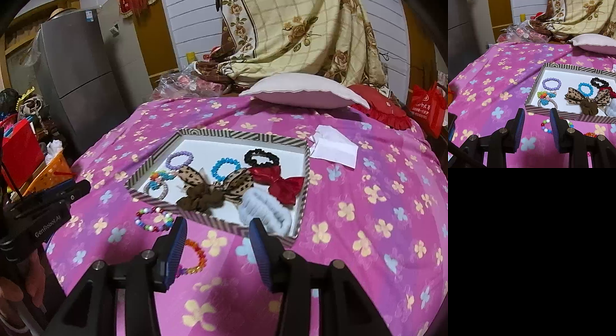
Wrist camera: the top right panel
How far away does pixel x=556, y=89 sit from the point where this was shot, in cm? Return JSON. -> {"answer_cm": 34.2}
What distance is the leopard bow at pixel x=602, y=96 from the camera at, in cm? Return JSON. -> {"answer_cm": 25.1}
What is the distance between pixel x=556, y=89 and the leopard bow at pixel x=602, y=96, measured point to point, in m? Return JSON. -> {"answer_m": 0.157}
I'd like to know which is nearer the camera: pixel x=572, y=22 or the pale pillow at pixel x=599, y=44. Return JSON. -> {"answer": "pale pillow at pixel x=599, y=44"}
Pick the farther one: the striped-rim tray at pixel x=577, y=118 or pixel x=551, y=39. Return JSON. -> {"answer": "pixel x=551, y=39"}
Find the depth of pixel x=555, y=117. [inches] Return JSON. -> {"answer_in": 3.9}
